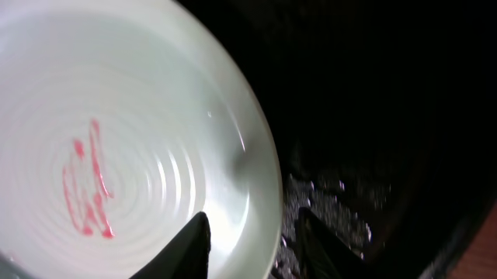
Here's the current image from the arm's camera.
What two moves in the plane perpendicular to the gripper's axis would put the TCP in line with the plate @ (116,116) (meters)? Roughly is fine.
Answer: 0.06 m left, 0.03 m up
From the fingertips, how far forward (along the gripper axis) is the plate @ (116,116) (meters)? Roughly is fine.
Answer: 0.04 m
